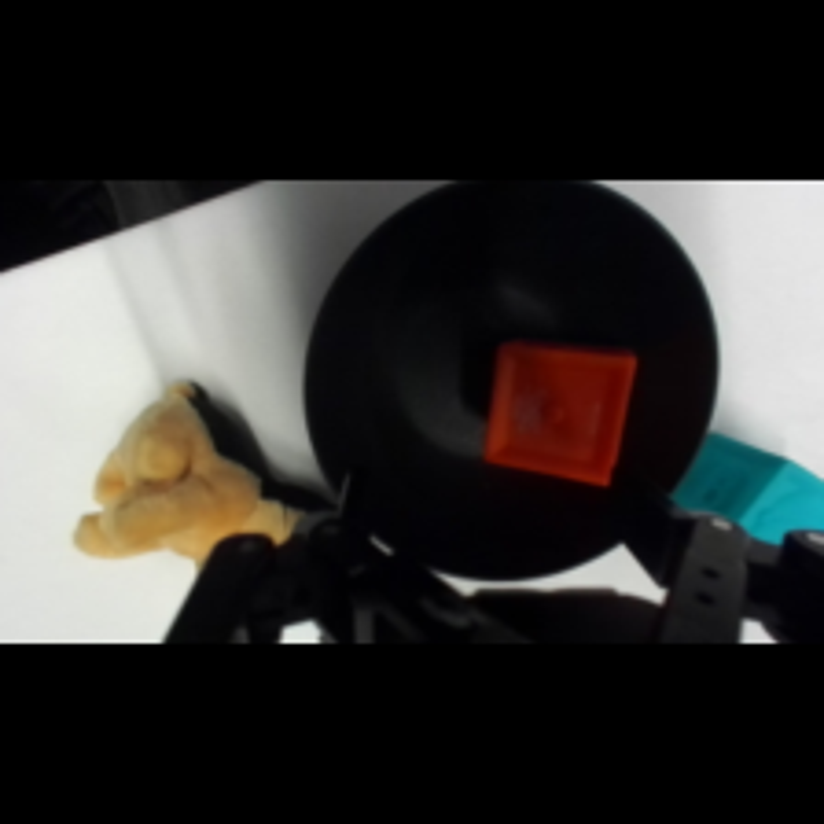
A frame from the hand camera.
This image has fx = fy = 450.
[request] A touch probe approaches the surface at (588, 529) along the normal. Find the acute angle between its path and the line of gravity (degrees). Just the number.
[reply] 69
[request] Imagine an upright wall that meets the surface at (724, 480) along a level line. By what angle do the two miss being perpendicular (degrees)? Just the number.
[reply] 87
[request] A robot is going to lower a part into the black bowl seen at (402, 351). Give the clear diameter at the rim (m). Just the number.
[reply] 0.17
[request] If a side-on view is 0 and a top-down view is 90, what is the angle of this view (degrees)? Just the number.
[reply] 77
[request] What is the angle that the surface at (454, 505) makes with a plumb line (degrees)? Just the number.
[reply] 25
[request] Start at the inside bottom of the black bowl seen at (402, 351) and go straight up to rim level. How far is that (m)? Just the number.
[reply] 0.06
